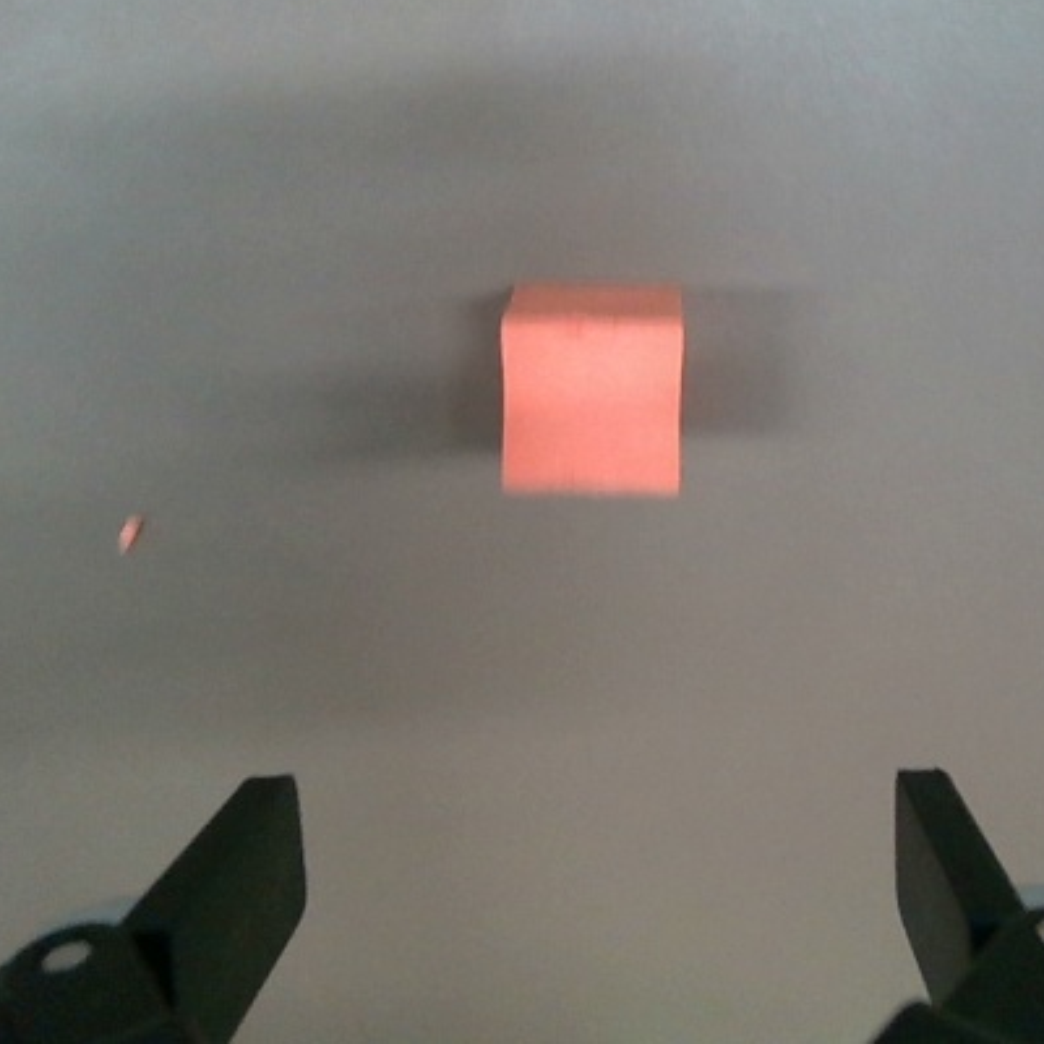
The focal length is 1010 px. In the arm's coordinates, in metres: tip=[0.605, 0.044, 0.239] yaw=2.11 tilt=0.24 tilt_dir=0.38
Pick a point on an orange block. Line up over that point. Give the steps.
Orange block: at (593, 353)
Spot straight below the gripper: (649, 406)
Error right in the image ≈ -0.018 m
Error up in the image ≈ 0.018 m
Image right, in the arm's axes = (cos(yaw), sin(yaw)) = (cos(2.11), sin(2.11)) = (-0.513, 0.858)
Image up, in the arm's axes = (-sin(yaw), cos(yaw)) = (-0.858, -0.513)
Move = error right × image right + error up × image up = -0.018 × (-0.513, 0.858) + 0.018 × (-0.858, -0.513) = (-0.006, -0.025) m
Goal = tip + move = (0.605, 0.044) + (-0.006, -0.025) = (0.599, 0.019) m
Distance to move = √((-0.006)² + (-0.025)²) = 0.026 m
Lined up before moving (within 0.02 m)? 0.026 ≥ 0.02, so no
